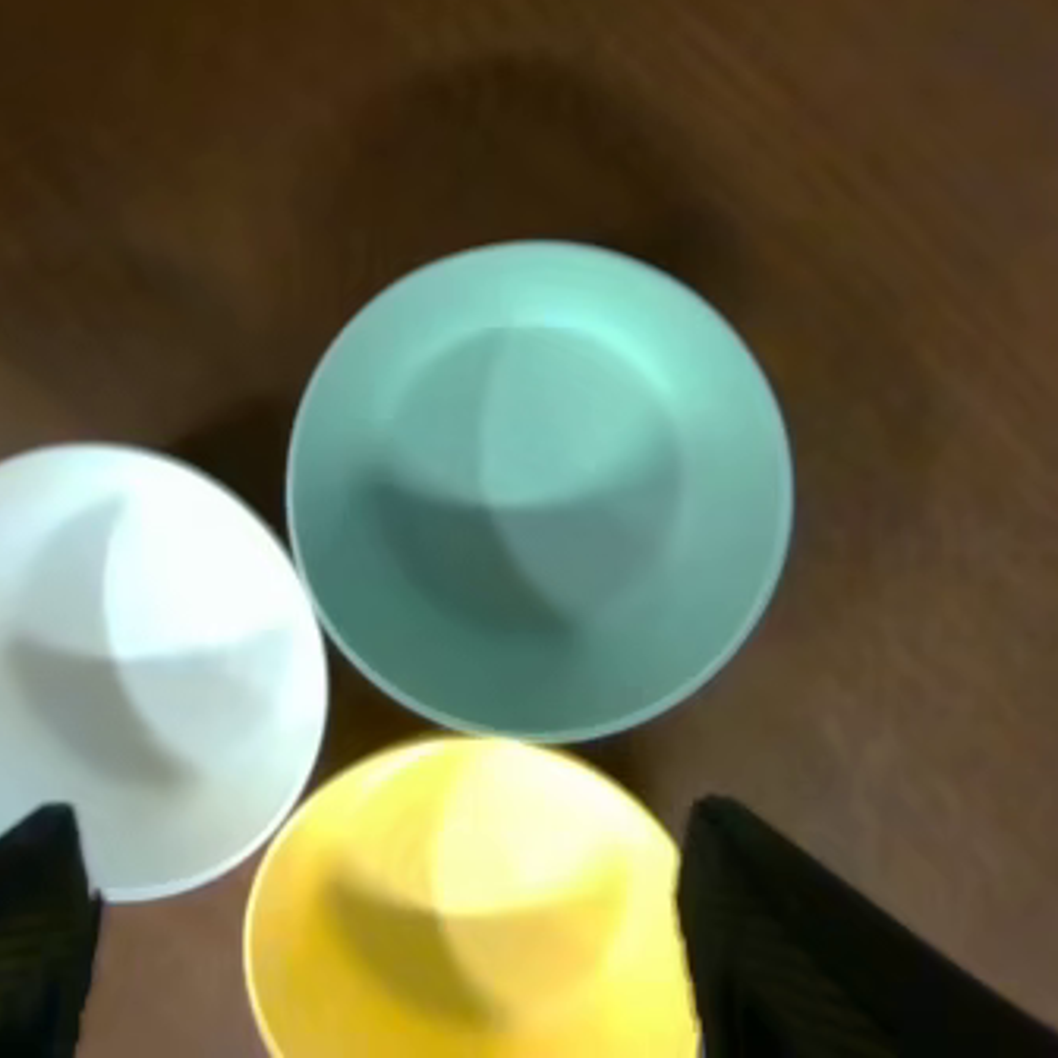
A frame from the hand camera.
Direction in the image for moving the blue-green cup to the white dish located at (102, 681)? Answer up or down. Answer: down
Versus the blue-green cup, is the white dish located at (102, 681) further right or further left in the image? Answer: left
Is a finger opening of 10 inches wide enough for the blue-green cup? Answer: yes
